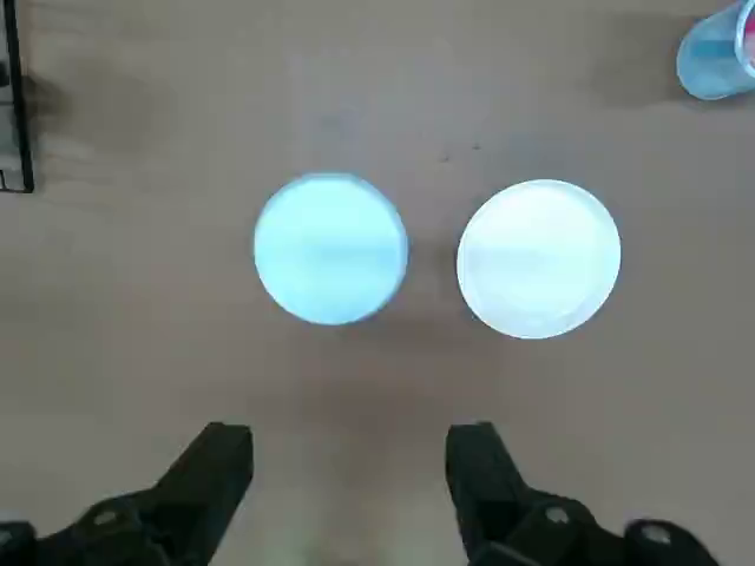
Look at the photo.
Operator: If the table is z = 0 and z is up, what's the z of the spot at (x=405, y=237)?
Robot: Its height is 0.8 inches.
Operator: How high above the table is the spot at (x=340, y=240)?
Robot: Its height is 1.1 inches.
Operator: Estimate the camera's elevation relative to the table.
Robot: The camera is at 20.9 inches.
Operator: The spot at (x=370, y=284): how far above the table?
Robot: It's 1.1 inches up.
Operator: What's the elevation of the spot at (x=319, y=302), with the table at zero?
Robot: Its height is 1.1 inches.
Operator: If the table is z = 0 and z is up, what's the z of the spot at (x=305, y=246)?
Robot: It's 1.1 inches up.
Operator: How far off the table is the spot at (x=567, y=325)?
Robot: It's 0.7 inches up.
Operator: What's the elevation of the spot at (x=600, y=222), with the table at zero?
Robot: It's 0.8 inches up.
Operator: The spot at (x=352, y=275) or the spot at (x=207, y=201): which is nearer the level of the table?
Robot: The spot at (x=207, y=201) is lower.
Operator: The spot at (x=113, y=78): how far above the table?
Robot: Its height is 0.0 inches.
